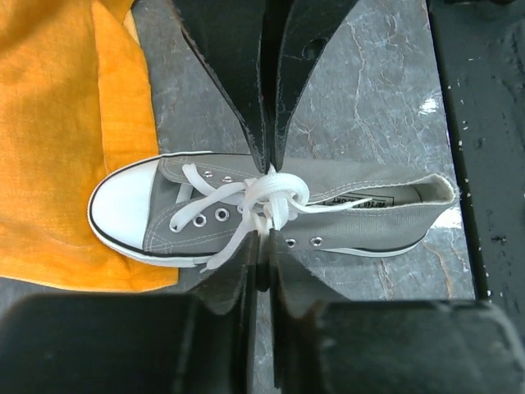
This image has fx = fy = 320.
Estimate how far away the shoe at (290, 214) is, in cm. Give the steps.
Physical size ≈ 23.6 cm
Edge pixels: (89, 203), (432, 223)
Size in the image = √((432 − 89)² + (223 − 203)²) = 344 px
Depth = focal length × physical size / size in the image = 320 × 23.6 / 344 = 22.0 cm
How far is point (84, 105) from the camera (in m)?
0.253
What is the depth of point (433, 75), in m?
0.282
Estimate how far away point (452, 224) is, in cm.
24.3
